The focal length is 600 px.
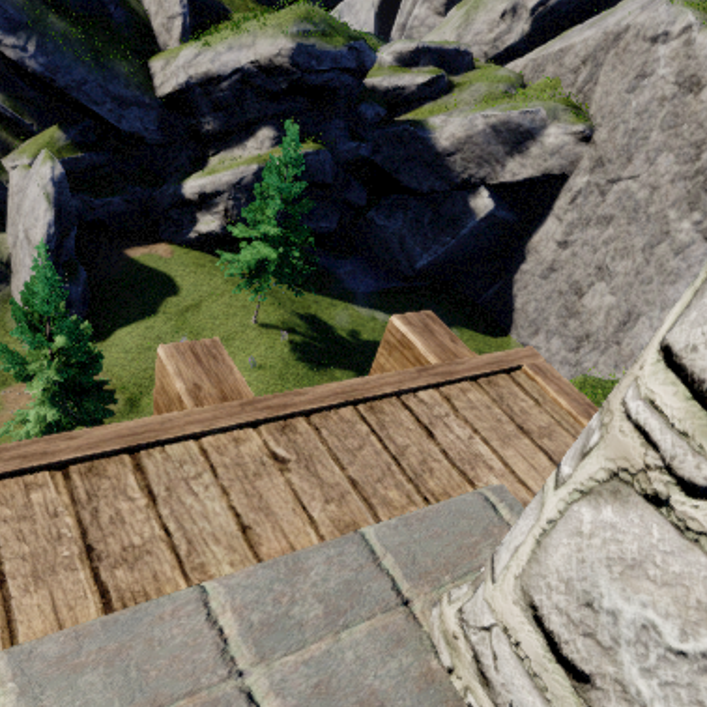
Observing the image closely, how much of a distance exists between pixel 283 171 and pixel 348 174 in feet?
31.8

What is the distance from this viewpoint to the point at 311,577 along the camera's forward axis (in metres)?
1.68

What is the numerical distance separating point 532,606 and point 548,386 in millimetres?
1776

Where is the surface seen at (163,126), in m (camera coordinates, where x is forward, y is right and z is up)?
(35.50, -11.14, 12.98)

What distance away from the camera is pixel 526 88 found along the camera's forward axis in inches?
1428

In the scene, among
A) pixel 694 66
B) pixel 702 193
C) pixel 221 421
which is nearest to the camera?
pixel 221 421

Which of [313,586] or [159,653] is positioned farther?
[313,586]

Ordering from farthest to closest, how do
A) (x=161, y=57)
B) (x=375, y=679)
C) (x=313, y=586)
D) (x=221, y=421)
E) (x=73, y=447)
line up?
1. (x=161, y=57)
2. (x=221, y=421)
3. (x=73, y=447)
4. (x=313, y=586)
5. (x=375, y=679)

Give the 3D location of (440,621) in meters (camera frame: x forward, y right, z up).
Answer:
(1.61, 0.24, -0.75)

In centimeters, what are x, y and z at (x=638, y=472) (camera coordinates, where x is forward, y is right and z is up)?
(105, 49, -21)

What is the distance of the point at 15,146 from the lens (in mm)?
35332

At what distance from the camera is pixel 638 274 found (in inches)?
1124

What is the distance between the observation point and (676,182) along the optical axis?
90.7 ft

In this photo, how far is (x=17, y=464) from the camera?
1.76 metres

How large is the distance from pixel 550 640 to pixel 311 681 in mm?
601

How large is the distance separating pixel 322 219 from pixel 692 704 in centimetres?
3715

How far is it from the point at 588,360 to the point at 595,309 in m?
2.65

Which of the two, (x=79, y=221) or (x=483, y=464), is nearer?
(x=483, y=464)

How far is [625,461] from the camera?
108 cm

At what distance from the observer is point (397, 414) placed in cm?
250

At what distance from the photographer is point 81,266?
32651 mm

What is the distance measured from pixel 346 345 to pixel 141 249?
1413 cm

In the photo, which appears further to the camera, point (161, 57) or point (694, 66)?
point (161, 57)
